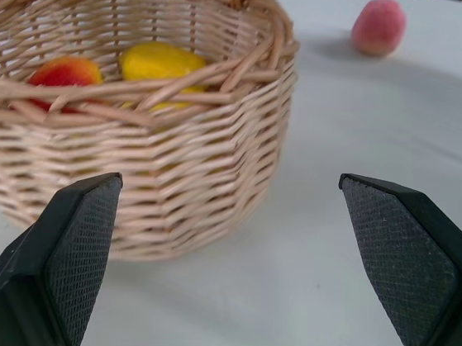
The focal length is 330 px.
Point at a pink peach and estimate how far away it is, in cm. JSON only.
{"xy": [378, 26], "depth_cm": 37.6}
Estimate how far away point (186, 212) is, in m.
0.169
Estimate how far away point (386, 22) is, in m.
0.373
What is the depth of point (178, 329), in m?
0.162
